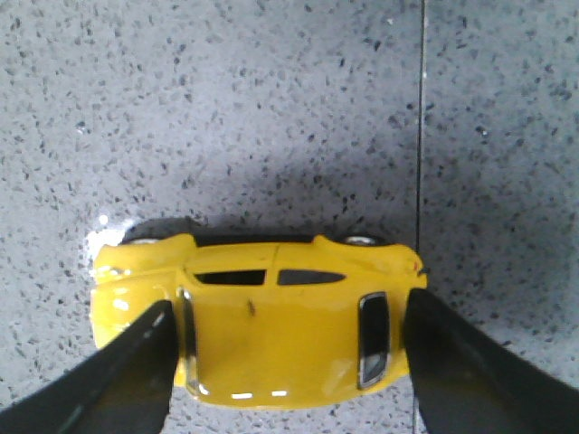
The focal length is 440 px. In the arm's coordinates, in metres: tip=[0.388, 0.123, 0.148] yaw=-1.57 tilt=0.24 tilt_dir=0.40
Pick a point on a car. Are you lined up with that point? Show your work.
Car: at (290, 320)
Spot straight below the gripper: (298, 328)
Gap right in the image: about -0.002 m
Gap up in the image: about 0.004 m
Image right, in the arm's axes = (cos(yaw), sin(yaw)) = (cos(-1.57), sin(-1.57)) = (0.001, -1.000)
Image up, in the arm's axes = (-sin(yaw), cos(yaw)) = (1.000, 0.001)
Move = gap right * image right + gap up * image up = -0.002 * (0.001, -1.000) + 0.004 * (1.000, 0.001) = (0.004, 0.002) m
Target = tip + move = (0.388, 0.123) + (0.004, 0.002) = (0.392, 0.125) m
Length of the move = sqrt(0.004^2 + 0.002^2) = 0.004 m
Lined up (within 0.02 m)? 0.004 < 0.02, so yes
